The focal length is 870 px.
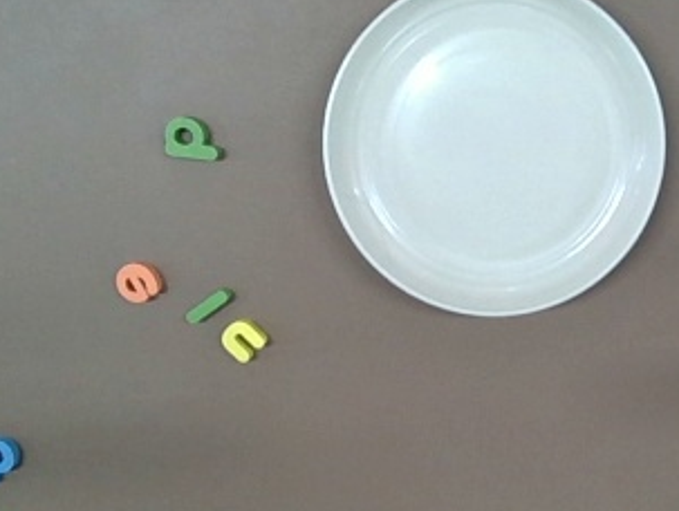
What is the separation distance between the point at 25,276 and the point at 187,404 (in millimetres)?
132

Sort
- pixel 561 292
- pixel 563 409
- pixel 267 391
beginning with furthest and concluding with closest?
pixel 267 391
pixel 563 409
pixel 561 292

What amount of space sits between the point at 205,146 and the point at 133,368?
0.158 meters

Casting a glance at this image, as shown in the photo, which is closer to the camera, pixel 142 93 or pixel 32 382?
pixel 142 93

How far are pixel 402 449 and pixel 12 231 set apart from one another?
287 millimetres

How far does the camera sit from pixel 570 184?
1.678 feet

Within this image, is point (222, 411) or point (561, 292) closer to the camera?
point (561, 292)

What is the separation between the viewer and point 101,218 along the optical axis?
584 millimetres

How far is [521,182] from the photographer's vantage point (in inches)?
20.38

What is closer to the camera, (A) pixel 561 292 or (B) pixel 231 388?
(A) pixel 561 292

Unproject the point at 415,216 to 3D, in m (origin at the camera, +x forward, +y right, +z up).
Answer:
(0.536, 0.048, 0.024)

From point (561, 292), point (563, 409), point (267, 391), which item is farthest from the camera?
point (267, 391)

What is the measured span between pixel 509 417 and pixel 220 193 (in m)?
0.233

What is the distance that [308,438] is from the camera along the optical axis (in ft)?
1.926

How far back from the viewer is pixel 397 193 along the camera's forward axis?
21.07 inches

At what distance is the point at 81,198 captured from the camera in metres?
0.584

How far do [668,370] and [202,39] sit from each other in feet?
1.157

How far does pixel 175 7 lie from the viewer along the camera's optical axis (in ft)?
1.790

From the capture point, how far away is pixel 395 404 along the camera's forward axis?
57.0cm

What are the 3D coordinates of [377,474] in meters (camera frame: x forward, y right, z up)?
(0.582, 0.026, -0.147)

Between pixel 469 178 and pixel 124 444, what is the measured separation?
0.978 feet

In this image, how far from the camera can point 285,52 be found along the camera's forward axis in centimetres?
53.7

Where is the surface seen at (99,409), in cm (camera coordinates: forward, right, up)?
(61.3, -15.8, -10.4)
